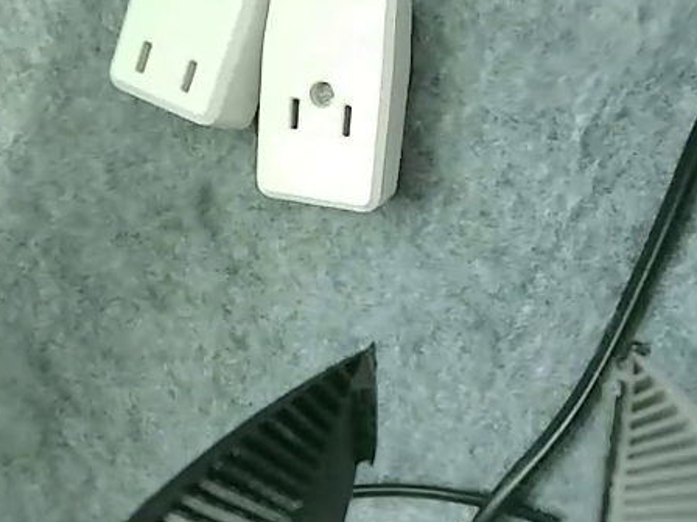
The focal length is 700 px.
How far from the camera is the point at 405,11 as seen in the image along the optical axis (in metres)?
0.148

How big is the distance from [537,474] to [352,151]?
9.5 cm

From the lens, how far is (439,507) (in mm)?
189

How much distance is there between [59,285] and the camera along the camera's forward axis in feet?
0.701

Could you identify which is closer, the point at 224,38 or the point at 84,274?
the point at 224,38

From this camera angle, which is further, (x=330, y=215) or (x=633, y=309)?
(x=330, y=215)

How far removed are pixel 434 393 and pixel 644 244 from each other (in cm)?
6.5

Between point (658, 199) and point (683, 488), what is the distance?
81mm

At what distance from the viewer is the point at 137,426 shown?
21.8cm

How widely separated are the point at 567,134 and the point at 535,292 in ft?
0.125

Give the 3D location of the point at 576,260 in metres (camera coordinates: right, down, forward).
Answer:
(0.053, 0.000, 0.160)

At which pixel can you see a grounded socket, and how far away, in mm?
[333,87], 149 mm

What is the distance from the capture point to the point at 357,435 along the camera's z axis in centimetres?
11.9

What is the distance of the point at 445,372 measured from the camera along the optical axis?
7.03 inches

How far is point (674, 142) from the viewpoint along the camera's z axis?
0.146 metres

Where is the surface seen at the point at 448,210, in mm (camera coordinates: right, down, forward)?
(24, -12, 167)

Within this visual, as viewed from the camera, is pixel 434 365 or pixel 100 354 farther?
pixel 100 354

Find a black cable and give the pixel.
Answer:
(637, 303)

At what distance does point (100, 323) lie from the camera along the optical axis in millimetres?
212
